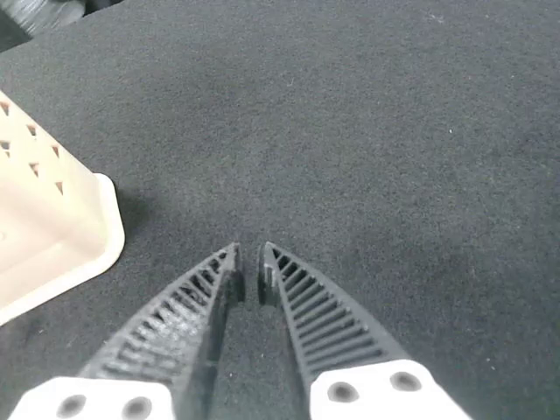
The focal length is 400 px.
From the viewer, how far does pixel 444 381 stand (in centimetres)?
14.7

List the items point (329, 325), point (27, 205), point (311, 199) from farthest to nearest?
point (311, 199), point (27, 205), point (329, 325)

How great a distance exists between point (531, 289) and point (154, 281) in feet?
0.55

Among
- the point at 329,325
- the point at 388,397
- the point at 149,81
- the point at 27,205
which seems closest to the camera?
the point at 388,397

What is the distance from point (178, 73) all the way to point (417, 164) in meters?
0.17

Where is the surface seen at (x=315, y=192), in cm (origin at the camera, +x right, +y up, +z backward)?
(2.0, 0.5, -19.9)

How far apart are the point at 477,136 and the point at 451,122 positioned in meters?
0.01

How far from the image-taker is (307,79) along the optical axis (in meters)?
0.24

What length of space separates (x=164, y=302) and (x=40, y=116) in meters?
0.25

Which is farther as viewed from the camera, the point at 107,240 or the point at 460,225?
the point at 107,240

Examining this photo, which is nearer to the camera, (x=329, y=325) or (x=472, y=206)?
(x=329, y=325)

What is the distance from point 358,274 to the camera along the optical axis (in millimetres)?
174

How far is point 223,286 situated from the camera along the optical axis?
11.4 cm

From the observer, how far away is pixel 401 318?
0.529 ft

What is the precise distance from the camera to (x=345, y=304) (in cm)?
10.1

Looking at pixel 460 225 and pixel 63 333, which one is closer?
pixel 460 225

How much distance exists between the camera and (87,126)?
0.27 m

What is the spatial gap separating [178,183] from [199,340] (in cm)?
14.7

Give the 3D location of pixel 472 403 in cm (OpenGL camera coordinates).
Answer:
(7.0, -7.1, -14.2)

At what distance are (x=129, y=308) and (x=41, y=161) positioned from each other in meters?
0.08

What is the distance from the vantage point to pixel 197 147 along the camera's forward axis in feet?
0.77

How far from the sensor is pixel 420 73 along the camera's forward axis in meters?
0.22

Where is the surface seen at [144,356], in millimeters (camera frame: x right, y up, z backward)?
(-28, -33, -85)
